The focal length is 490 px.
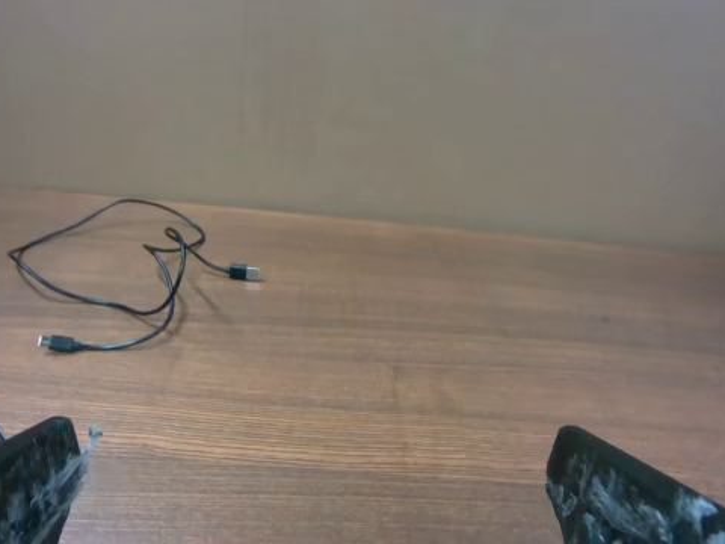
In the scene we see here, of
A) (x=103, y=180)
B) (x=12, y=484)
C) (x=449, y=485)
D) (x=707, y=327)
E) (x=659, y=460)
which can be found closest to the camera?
(x=12, y=484)

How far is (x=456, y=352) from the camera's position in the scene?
418 mm

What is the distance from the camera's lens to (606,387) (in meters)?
0.409

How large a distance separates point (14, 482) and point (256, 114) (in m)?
0.546

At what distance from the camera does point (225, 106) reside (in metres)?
0.558

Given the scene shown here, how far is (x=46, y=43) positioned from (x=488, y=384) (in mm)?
570

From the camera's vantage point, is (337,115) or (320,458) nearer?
(320,458)

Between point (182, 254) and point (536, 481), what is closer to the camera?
point (536, 481)

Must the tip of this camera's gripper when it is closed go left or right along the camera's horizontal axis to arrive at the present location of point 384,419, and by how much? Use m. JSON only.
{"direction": "right", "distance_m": 0.023}

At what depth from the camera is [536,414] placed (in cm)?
36.7

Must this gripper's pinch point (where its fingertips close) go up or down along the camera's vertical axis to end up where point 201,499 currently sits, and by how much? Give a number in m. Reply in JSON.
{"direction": "down", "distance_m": 0.092}

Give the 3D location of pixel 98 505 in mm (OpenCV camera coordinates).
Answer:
(-141, 125, 249)

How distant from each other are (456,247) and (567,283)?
0.127 m

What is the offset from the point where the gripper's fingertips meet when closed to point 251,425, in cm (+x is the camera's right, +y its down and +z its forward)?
(-6.4, 6.6, 22.0)

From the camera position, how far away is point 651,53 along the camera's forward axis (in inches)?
22.59

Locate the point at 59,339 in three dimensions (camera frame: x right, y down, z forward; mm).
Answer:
(-224, 50, 343)

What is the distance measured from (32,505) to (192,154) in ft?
1.831

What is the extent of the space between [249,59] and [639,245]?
558 mm

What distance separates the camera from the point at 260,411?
32.7 centimetres

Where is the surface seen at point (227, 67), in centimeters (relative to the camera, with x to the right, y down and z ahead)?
(-15.2, -22.9, 53.8)

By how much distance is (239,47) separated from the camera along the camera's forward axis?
52.9 centimetres

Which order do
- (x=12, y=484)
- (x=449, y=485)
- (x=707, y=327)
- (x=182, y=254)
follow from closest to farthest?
(x=12, y=484), (x=449, y=485), (x=182, y=254), (x=707, y=327)

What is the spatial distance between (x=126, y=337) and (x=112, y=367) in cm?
3.6

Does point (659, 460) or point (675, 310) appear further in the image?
point (675, 310)

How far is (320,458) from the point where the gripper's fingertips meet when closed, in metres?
0.224

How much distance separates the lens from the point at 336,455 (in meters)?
0.305

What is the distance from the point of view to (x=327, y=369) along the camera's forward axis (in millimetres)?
374
